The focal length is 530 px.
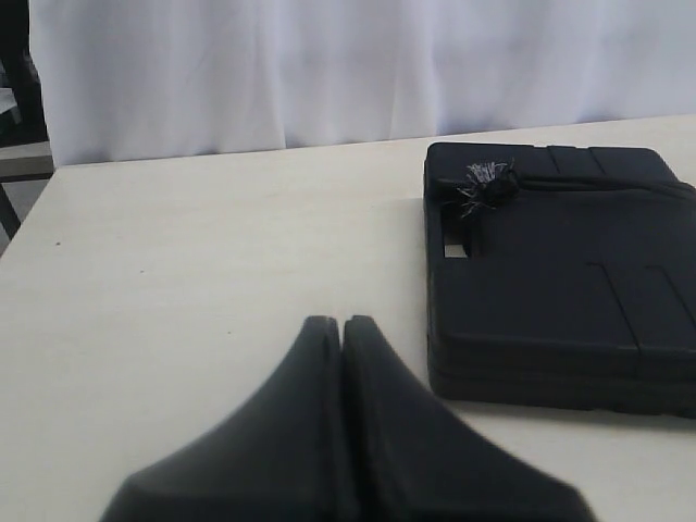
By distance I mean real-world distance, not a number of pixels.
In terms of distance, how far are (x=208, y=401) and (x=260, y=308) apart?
0.093 m

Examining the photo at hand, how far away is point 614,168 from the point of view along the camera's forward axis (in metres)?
0.473

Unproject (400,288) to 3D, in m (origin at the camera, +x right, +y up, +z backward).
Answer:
(0.045, -0.043, -0.439)

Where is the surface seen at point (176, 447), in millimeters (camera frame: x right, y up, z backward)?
(-100, -124, -318)

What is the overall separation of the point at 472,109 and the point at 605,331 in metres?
0.444

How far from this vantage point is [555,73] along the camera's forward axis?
690mm

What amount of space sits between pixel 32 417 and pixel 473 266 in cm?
29.9

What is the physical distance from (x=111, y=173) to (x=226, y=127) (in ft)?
0.471

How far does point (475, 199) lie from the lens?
1.425 feet

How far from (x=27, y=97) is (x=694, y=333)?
1013mm

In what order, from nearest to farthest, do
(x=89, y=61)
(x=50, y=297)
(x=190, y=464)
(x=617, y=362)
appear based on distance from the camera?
1. (x=190, y=464)
2. (x=617, y=362)
3. (x=50, y=297)
4. (x=89, y=61)

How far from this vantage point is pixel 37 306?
426 mm

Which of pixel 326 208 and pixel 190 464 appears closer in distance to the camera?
pixel 190 464

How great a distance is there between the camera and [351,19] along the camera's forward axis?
619mm

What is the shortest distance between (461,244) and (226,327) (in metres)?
0.216

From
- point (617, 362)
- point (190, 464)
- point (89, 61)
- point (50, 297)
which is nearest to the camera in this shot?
point (190, 464)

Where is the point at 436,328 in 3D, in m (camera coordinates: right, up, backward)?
(0.056, -0.057, -0.329)

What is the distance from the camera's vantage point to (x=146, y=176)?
2.028ft

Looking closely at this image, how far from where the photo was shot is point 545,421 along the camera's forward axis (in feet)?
1.082

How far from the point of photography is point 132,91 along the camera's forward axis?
0.622 metres

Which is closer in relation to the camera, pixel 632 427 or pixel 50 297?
pixel 632 427

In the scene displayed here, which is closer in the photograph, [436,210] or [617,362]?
[617,362]

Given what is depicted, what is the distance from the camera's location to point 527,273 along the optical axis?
14.19 inches
